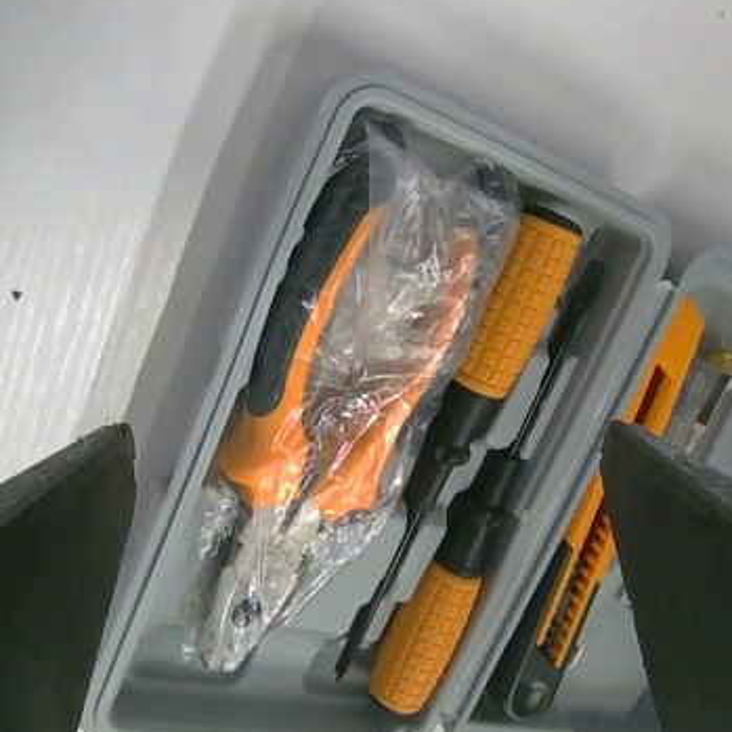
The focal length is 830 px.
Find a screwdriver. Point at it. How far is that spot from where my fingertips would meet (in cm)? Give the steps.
Where the fingertips would meet: at (361, 426), depth: about 14.9 cm
Screwdriver: at (426, 626), depth: about 25.3 cm
Forward = object depth - fingertip depth = 25.3 - 14.9 = 10.4 cm
Right of the fingertips: about 1.9 cm
Down from the fingertips: about 7.5 cm
Distance = sqrt(forward^2 + right^2 + down^2) = sqrt(10.4^2 + 1.9^2 + 7.5^2) = 13.0 cm
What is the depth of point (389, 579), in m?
0.249
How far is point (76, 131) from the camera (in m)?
0.195
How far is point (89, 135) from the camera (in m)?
0.196
